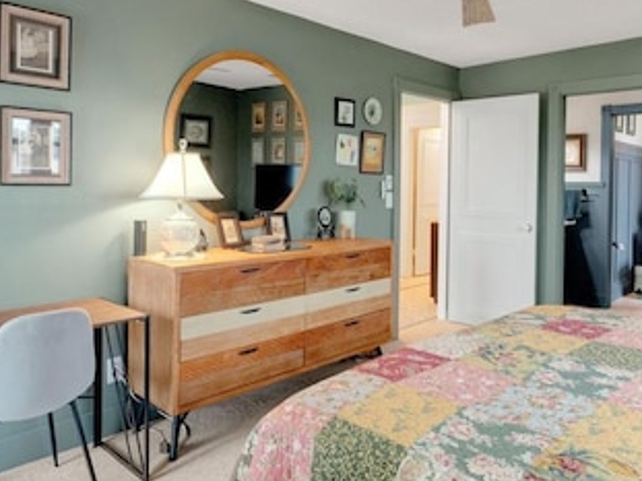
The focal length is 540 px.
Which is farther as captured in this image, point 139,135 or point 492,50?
point 492,50

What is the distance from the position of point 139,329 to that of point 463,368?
1.69 m

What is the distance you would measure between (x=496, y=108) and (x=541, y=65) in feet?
1.66

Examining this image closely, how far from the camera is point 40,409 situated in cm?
211

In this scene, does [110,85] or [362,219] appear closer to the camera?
[110,85]

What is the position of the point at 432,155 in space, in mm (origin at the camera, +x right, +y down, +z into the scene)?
(1522, -1161, 7145)

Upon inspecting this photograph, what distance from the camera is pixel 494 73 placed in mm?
4678

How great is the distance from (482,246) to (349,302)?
6.14ft

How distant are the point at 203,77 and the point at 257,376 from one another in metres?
1.69

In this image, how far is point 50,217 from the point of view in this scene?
104 inches

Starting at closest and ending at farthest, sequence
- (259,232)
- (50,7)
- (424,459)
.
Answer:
(424,459) < (50,7) < (259,232)

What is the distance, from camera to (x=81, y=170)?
107 inches

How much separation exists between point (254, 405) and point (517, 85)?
3.35 m

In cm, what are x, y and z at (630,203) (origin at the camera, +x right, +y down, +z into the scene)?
(361, -45, 609)

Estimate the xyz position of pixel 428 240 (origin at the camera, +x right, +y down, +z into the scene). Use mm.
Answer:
(1455, -27, 7176)

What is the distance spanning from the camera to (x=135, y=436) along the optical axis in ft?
9.42

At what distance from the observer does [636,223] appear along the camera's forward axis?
6.26 meters

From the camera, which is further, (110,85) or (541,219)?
(541,219)

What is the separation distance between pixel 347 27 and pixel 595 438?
3.20 metres

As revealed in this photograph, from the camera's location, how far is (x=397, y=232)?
14.9 ft

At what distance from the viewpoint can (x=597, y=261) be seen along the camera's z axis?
207 inches

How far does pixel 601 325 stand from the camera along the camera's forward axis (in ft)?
7.41

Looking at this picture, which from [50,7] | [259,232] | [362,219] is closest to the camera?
[50,7]
